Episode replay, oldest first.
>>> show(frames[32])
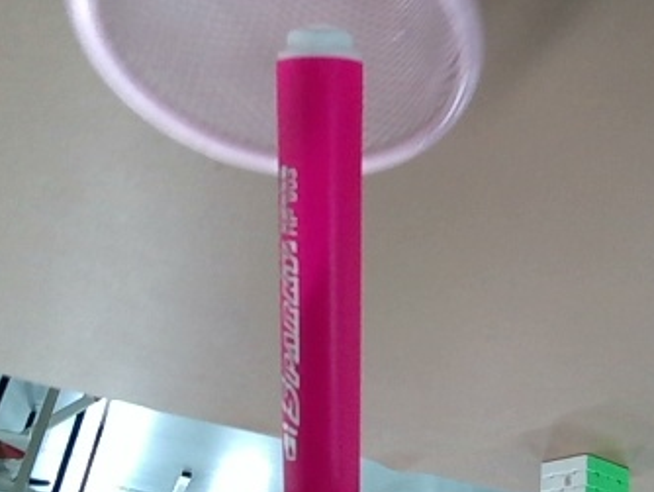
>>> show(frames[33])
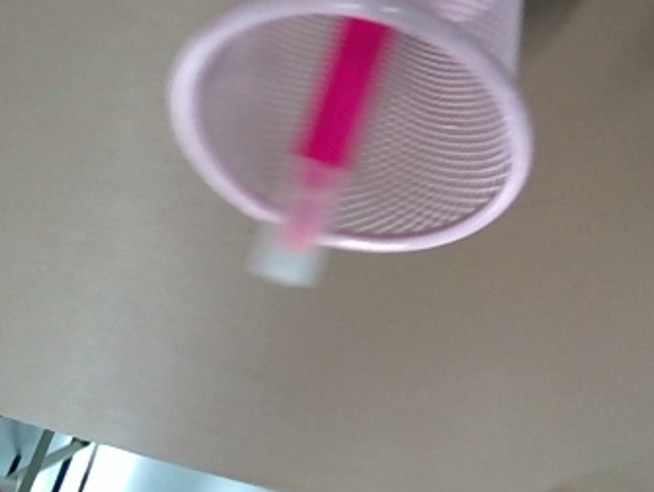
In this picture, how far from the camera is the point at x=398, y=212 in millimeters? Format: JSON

{"value_mm": 224}

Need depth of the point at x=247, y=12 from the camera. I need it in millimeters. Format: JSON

{"value_mm": 169}

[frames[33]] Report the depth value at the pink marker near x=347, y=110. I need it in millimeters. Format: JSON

{"value_mm": 205}

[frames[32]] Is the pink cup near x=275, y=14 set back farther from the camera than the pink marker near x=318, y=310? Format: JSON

{"value": true}

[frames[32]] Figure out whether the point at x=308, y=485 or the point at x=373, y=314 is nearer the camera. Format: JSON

{"value": "point at x=308, y=485"}

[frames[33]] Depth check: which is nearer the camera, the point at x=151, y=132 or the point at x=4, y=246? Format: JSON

{"value": "point at x=151, y=132"}

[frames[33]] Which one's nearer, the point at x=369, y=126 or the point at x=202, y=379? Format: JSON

{"value": "point at x=369, y=126"}

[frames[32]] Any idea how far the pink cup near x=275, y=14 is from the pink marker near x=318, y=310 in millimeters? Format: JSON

{"value_mm": 100}

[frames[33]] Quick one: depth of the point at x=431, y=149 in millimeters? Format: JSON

{"value_mm": 226}

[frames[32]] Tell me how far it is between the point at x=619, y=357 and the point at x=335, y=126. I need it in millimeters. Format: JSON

{"value_mm": 449}

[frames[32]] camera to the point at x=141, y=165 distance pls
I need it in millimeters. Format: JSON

{"value_mm": 395}

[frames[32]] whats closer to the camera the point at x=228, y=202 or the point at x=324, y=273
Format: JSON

{"value": "point at x=324, y=273"}

